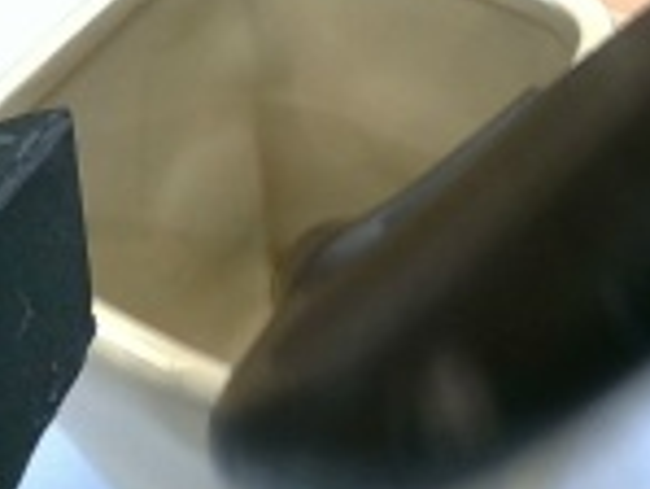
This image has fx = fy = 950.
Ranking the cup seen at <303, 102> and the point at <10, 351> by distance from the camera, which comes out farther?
It would be the cup seen at <303, 102>.

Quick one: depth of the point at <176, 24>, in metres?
It's about 0.167 metres away.

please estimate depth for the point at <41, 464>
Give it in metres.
The depth is 0.231 metres.

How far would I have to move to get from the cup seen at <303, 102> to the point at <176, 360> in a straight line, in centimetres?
My estimate is 9.2 centimetres.

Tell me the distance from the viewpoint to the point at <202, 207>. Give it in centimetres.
19.6 centimetres, roughly.

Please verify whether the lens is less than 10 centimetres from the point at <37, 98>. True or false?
false

